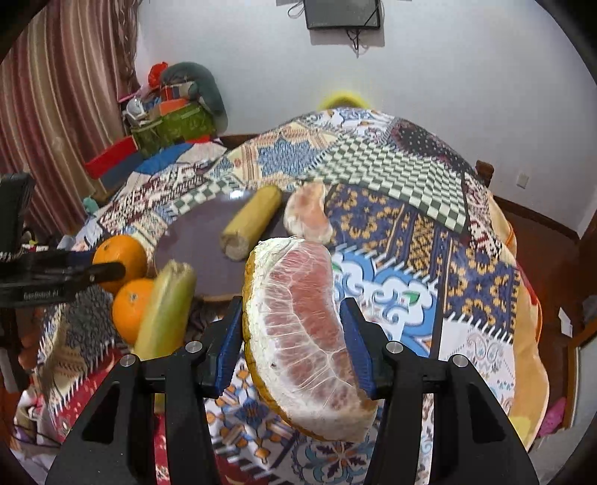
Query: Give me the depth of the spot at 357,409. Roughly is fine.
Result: 74 millimeters
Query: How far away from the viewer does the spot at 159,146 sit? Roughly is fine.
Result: 1325 millimeters
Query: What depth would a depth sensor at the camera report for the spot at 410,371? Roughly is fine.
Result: 61 millimeters
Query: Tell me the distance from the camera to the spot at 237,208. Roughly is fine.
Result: 294 millimeters
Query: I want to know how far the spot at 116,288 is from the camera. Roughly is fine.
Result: 178 millimeters
